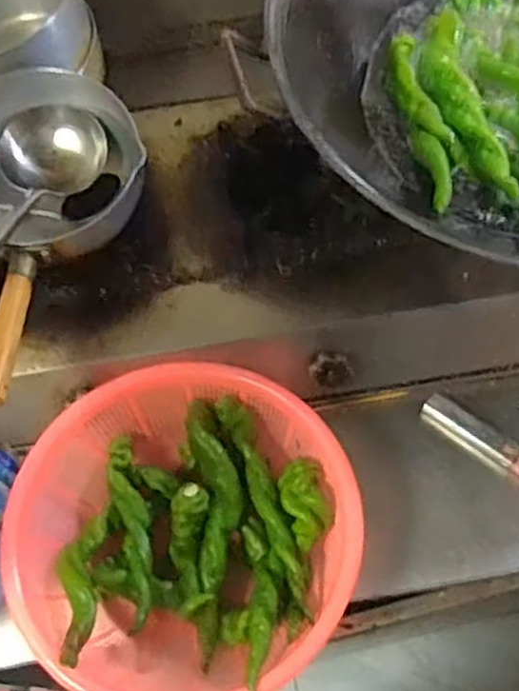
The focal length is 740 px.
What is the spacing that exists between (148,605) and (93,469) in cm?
16.3

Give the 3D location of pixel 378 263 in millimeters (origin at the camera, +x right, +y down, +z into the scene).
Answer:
(129, -88, 811)

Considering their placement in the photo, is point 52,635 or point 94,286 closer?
point 52,635

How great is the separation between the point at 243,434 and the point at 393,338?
0.204 meters

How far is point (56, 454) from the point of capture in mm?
721

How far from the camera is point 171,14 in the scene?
1.075 m

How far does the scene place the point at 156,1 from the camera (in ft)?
3.490

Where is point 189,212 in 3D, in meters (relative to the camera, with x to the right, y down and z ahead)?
(-0.075, -0.144, 0.835)

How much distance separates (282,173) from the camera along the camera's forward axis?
2.693 ft

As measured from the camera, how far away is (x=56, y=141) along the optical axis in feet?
2.685

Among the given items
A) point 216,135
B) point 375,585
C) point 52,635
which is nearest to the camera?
point 52,635

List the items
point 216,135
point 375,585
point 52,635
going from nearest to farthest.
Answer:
point 52,635
point 375,585
point 216,135

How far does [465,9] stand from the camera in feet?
2.744

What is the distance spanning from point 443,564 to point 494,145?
423 mm

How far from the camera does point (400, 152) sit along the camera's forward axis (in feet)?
2.533

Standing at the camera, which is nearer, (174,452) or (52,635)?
(52,635)

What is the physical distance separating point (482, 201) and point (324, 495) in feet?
1.068

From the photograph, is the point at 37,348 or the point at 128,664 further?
the point at 37,348

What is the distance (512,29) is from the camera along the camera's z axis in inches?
31.87

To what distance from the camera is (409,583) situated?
746 mm

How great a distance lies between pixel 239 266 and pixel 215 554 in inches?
11.92

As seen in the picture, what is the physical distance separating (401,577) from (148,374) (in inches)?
13.20

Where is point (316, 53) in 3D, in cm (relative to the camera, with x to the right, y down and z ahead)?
(5.7, -28.3, 75.4)
